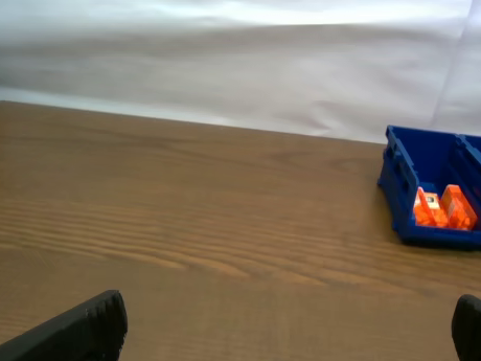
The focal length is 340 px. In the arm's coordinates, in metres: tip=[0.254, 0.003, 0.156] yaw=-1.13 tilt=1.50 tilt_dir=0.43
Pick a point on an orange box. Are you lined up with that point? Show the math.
Orange box: pixel (462, 219)
Where the gripper would land if lowered vertically: below the picture
Error right in the picture ~ 0.196 m
Error up in the picture ~ 0.248 m
Picture right, in the arm's axes = (cos(yaw), sin(yaw)) = (cos(-1.13), sin(-1.13)) = (0.427, -0.904)
Picture up, in the arm's axes = (-sin(yaw), cos(yaw)) = (0.904, 0.427)
Move = error right * picture right + error up * picture up = 0.196 * (0.427, -0.904) + 0.248 * (0.904, 0.427) = (0.308, -0.071) m
Target = tip + move = (0.254, 0.003) + (0.308, -0.071) = (0.562, -0.068) m
Length of the move = sqrt(0.308**2 + (-0.071)**2) = 0.316 m
Lined up (within 0.02 m)? 0.316 >= 0.02, so no
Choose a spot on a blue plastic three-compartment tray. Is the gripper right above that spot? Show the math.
Blue plastic three-compartment tray: pixel (432, 160)
Where the gripper would land if lowered vertically: below the picture
Error right in the picture ~ 0.198 m
Error up in the picture ~ 0.374 m
Picture right, in the arm's axes = (cos(yaw), sin(yaw)) = (cos(-1.13), sin(-1.13)) = (0.427, -0.904)
Picture up, in the arm's axes = (-sin(yaw), cos(yaw)) = (0.904, 0.427)
Move = error right * picture right + error up * picture up = 0.198 * (0.427, -0.904) + 0.374 * (0.904, 0.427) = (0.423, -0.019) m
Target = tip + move = (0.254, 0.003) + (0.423, -0.019) = (0.677, -0.016) m
Length of the move = sqrt(0.423**2 + (-0.019)**2) = 0.423 m
Lined up (within 0.02 m)? 0.423 >= 0.02, so no
